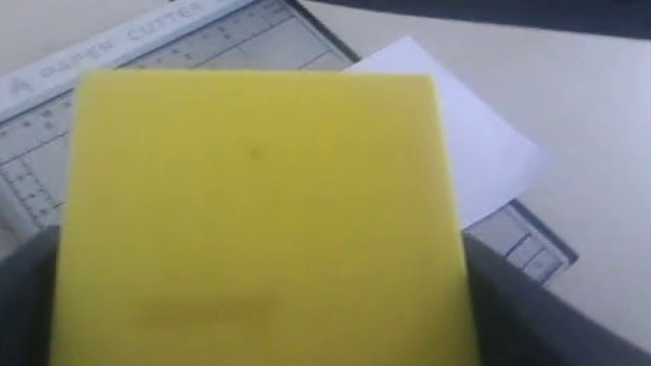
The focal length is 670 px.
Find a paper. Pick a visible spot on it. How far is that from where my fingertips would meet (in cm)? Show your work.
Where the fingertips would meet: at (258, 280), depth ≈ 12.1 cm
Paper: at (265, 320), depth ≈ 9.6 cm
Forward = object depth - fingertip depth = 9.6 - 12.1 = -2.5 cm
Right of the fingertips ≈ 0.1 cm
Down from the fingertips ≈ 0.0 cm
Distance = sqrt(forward^2 + right^2 + down^2) = sqrt((-2.5)^2 + 0.1^2 + 0.0^2) = 2.5 cm
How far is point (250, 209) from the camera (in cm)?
10.1
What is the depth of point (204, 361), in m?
0.093
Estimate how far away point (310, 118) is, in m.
0.110
